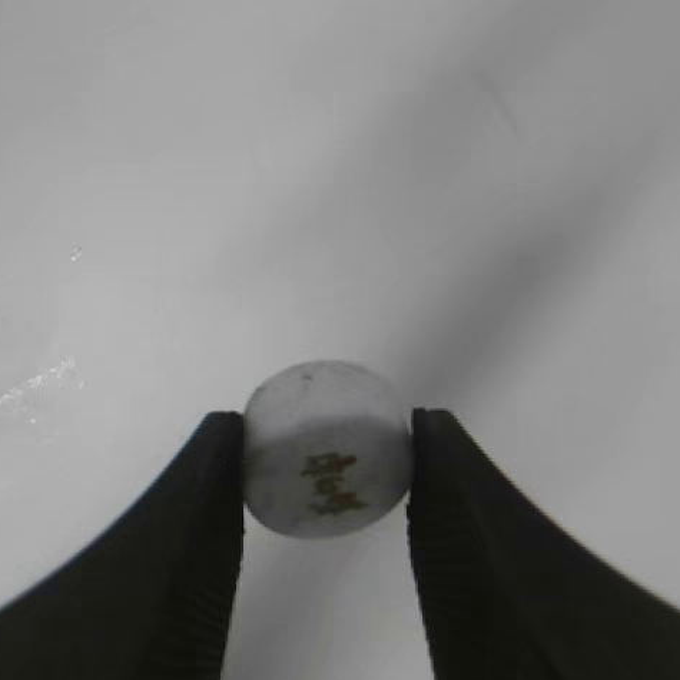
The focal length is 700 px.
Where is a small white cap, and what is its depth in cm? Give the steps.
Pixel: (329, 448)
Edges: (327, 360), (327, 537)
Apparent size = 537 − 360 = 177 px
Real size ≈ 2.7 cm
Distance from the camera = focal length × real size / apparent size = 700 × 2.7 / 177 = 10.7 cm
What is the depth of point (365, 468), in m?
0.104
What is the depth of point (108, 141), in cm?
29.4
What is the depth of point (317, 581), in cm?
33.2
